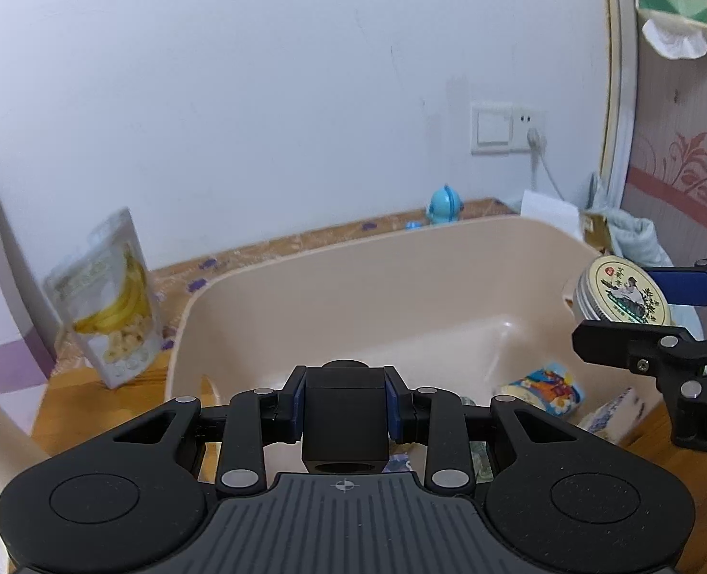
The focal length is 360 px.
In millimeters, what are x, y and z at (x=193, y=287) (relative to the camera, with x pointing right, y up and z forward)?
(-220, -1, 455)

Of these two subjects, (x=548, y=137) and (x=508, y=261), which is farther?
(x=548, y=137)

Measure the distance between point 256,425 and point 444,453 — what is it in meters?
0.045

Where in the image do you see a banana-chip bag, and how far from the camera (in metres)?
(106,302), 0.285 metres

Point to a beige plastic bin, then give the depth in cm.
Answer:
(298, 282), 26.7 cm

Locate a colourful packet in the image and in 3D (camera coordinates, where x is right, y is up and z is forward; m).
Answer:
(544, 392), at (0.153, -0.084, 0.246)

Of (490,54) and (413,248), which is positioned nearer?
(413,248)

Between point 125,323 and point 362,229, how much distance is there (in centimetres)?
36.5

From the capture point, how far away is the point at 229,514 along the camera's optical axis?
4.9 centimetres

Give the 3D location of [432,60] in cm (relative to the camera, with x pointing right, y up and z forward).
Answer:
(12.3, 34.5, 45.6)

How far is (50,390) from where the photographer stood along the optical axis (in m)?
0.305

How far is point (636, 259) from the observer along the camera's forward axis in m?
0.497

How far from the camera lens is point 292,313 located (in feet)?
0.914

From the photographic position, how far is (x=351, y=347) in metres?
0.313

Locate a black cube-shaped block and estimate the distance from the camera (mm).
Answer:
(345, 423), 117 mm

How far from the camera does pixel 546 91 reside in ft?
1.733

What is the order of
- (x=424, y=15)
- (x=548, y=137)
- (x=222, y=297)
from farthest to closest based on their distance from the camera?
(x=548, y=137) → (x=424, y=15) → (x=222, y=297)

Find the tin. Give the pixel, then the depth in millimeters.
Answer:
[622,293], 126 millimeters

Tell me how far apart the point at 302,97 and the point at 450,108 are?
237 mm

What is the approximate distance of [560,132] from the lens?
585 millimetres

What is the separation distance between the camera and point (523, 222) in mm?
285

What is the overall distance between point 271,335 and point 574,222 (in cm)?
37.1
